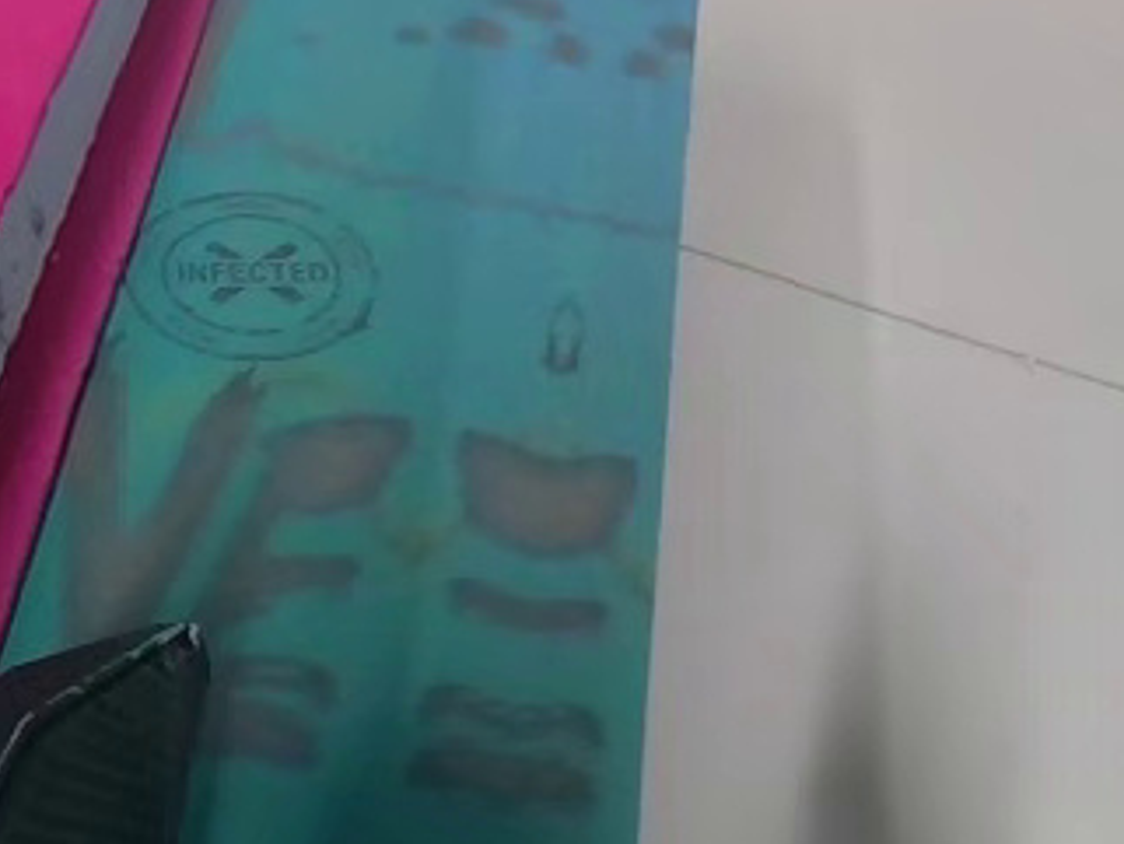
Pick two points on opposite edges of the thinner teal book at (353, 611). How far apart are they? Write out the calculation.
Physical size: about 5.4 cm
Edges: (23, 588), (648, 632)
Apparent size = sqrt((648 - 23)^2 + (632 - 588)^2) = 627 px
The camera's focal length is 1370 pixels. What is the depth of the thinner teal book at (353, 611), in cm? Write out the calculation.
Depth = focal length * physical size / apparent size = 1370 * 5.4 / 627 = 11.8 cm
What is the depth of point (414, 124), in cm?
16.2
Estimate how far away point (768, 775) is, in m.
0.16
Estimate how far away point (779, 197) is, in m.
0.22
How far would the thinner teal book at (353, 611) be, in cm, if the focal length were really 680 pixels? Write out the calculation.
Depth = focal length * physical size / apparent size = 680 * 5.4 / 627 = 5.9 cm
